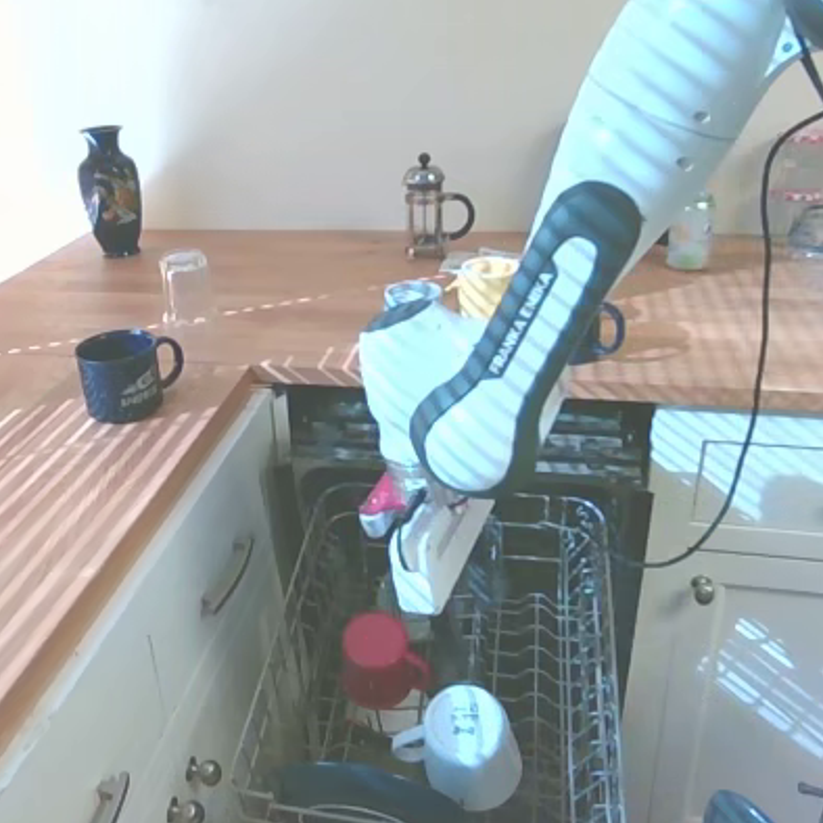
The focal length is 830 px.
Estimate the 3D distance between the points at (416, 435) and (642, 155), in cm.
25.6
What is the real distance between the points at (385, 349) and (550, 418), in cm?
14.8
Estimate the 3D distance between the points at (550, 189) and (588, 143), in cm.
3.8
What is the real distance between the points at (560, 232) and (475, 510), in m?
0.364
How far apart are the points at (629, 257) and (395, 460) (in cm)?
29.1
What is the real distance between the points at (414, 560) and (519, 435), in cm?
18.1
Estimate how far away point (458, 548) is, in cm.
78.2
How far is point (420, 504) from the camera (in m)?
0.748
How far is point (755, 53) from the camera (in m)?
0.512
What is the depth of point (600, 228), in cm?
54.5
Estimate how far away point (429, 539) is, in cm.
72.7
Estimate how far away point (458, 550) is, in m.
0.781
